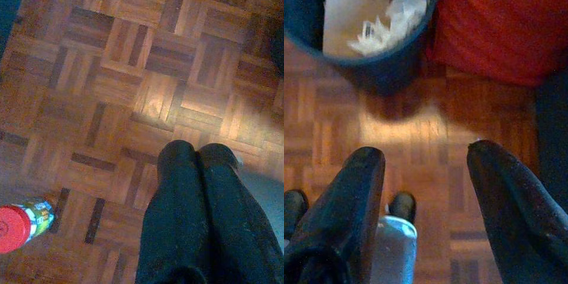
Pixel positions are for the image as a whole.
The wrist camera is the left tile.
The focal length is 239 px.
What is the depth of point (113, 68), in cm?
65.1
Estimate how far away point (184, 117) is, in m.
0.644
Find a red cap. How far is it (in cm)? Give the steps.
Position in the image: (13, 226)
Endpoints: (8, 205), (8, 251)
Size in the image = 251 - 205 = 46 px
Real size ≈ 9.6 cm
Distance from the camera = focal length × real size / size in the image = 239 × 9.6 / 46 = 49.9 cm
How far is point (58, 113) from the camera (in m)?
0.644
